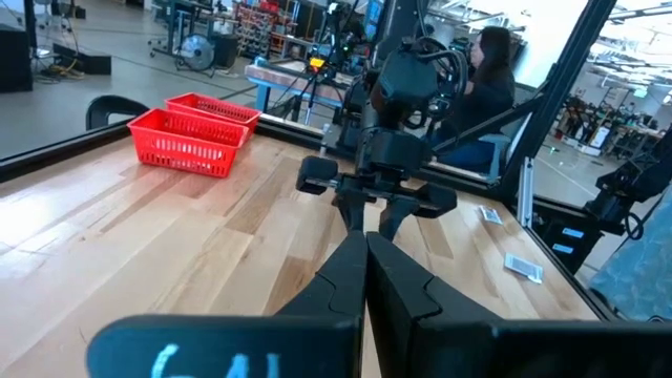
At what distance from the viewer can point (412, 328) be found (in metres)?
0.062

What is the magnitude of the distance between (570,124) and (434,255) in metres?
4.037

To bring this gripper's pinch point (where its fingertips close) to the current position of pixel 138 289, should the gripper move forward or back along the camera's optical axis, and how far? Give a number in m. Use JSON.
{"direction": "forward", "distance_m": 0.185}

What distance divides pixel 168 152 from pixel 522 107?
67.8 centimetres

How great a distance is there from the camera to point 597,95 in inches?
136.89

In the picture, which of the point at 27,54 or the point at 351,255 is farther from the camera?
the point at 27,54

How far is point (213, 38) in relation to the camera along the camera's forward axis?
12.985 ft

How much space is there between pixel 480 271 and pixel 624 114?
161.98 inches

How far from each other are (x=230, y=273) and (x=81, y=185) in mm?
230

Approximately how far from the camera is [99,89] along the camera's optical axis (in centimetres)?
315.1

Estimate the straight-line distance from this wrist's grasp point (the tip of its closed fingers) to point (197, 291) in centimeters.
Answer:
25.5

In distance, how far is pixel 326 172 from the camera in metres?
0.380

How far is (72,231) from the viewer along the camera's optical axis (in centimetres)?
33.4

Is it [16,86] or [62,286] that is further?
[16,86]

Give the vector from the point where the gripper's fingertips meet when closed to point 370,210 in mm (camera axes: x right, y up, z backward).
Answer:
(42, -11, -454)

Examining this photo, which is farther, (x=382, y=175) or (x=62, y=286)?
(x=382, y=175)

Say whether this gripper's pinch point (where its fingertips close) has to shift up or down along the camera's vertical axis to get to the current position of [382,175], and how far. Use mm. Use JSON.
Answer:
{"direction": "up", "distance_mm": 38}

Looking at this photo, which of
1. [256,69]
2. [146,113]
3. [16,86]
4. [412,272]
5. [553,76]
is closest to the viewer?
[412,272]

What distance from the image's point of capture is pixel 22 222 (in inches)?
12.91

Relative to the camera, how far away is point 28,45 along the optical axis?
2.723 m

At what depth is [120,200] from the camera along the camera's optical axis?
402mm

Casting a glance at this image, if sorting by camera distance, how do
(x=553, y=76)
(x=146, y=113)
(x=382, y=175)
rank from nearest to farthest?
1. (x=382, y=175)
2. (x=146, y=113)
3. (x=553, y=76)

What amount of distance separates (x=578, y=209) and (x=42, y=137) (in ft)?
9.224

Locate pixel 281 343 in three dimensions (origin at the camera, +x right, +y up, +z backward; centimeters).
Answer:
(-0.6, -1.5, -3.5)

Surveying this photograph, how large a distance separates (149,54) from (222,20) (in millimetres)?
1147

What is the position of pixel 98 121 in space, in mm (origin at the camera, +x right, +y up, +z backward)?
(-415, 123, -581)

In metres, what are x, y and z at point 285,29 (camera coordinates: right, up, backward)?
(-0.604, 1.837, -3.823)
